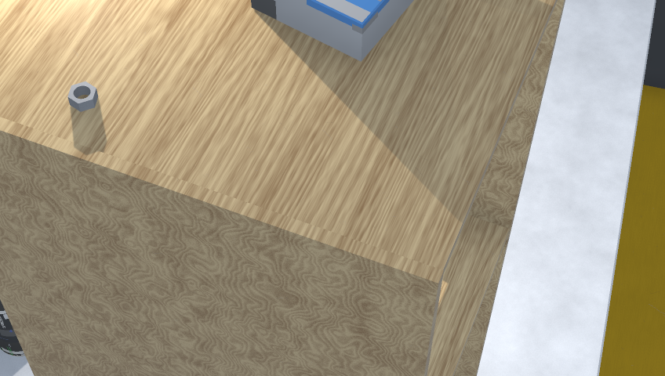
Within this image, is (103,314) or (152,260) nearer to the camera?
(152,260)

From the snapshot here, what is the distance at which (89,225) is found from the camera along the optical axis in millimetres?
624

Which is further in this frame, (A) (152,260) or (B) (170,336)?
(B) (170,336)

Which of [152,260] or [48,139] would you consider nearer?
[48,139]

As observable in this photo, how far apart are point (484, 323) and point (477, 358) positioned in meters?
0.06

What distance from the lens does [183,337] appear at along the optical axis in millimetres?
688

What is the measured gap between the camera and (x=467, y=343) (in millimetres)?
1033

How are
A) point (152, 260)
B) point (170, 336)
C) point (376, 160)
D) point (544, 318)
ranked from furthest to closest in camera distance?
1. point (544, 318)
2. point (170, 336)
3. point (152, 260)
4. point (376, 160)

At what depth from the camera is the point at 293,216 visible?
553 millimetres

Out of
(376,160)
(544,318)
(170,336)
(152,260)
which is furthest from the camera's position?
(544,318)

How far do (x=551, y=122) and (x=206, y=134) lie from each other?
0.78 metres

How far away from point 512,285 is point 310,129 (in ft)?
2.07

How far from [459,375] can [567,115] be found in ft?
1.19

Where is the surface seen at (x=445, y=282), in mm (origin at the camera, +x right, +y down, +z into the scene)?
(82, 68, 848)

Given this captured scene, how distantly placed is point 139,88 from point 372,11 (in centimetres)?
12.5

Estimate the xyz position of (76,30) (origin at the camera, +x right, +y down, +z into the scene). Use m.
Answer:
(-0.136, -0.084, 0.621)

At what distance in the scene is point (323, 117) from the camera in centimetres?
58.8

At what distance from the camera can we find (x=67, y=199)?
610 millimetres

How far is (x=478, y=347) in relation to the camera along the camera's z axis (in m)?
1.03

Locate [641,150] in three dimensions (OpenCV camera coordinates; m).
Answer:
(0.629, -0.078, 2.391)

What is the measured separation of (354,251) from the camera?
541 millimetres

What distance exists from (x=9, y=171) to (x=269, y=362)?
0.18 meters

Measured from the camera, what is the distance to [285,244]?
1.833ft
